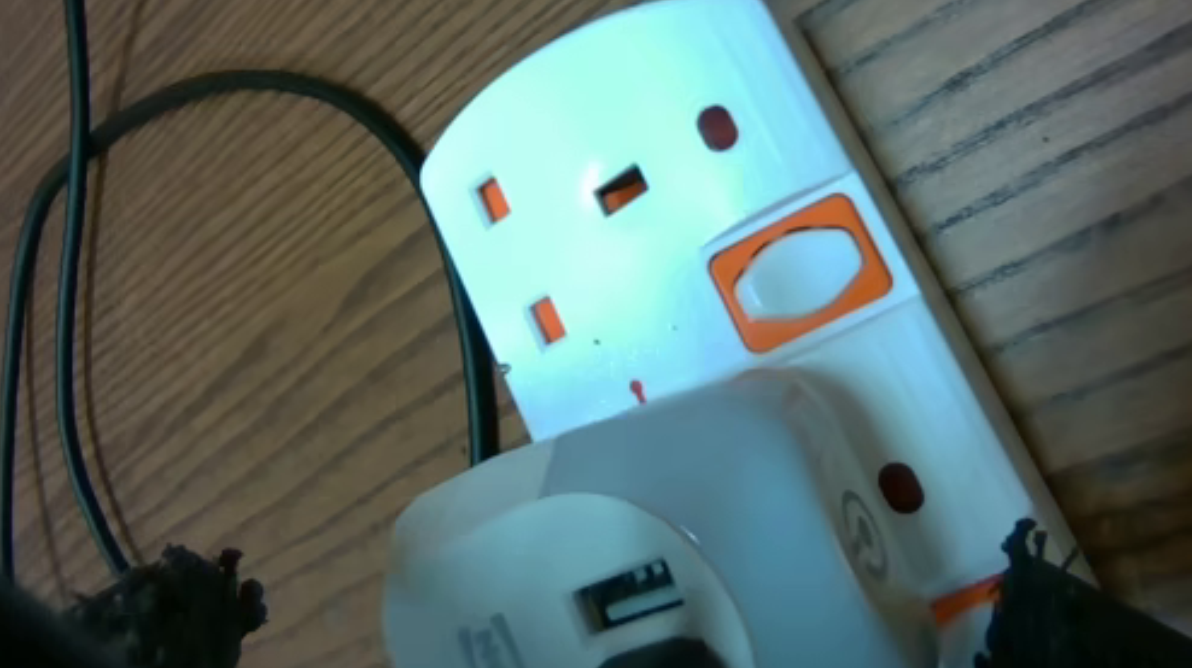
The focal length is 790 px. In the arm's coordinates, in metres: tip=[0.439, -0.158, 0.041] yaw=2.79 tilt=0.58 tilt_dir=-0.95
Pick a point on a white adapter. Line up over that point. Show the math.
White adapter: at (758, 401)
Going straight down, the gripper lands at: (618, 597)
Offset right in the picture ~ 0.015 m
Offset up in the picture ~ 0.025 m
Picture right, in the arm's axes = (cos(yaw), sin(yaw)) = (cos(2.79), sin(2.79)) = (-0.939, 0.344)
Picture up, in the arm's axes = (-sin(yaw), cos(yaw)) = (-0.344, -0.939)
Move = offset right * picture right + offset up * picture up = 0.015 * (-0.939, 0.344) + 0.025 * (-0.344, -0.939) = (-0.023, -0.018) m
Target = tip + move = (0.439, -0.158) + (-0.023, -0.018) = (0.416, -0.176) m
Distance to move = sqrt((-0.023)**2 + (-0.018)**2) = 0.029 m
Lined up to begin with (within 0.02 m)? 0.029 >= 0.02, so no
